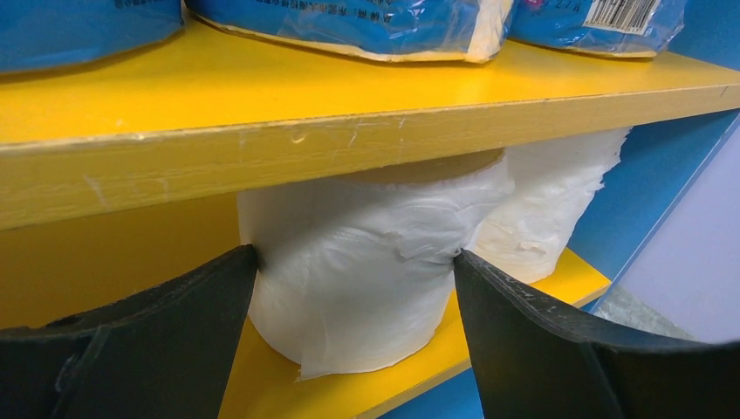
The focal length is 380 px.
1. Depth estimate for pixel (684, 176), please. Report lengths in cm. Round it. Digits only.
20
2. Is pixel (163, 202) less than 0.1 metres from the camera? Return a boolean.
true
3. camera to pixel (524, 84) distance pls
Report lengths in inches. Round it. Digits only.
4
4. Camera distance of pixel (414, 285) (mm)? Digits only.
141
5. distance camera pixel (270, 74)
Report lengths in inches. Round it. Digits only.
3
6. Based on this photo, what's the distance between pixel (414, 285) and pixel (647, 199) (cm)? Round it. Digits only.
17
